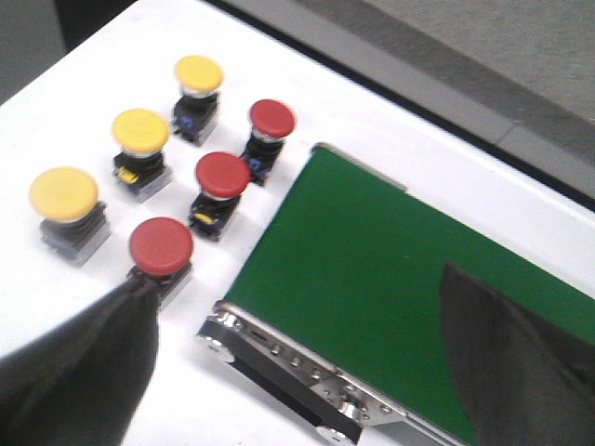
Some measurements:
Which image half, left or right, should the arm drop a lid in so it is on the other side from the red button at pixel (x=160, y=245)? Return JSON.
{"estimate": "right"}
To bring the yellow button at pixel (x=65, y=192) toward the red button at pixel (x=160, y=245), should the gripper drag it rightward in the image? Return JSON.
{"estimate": "yes"}
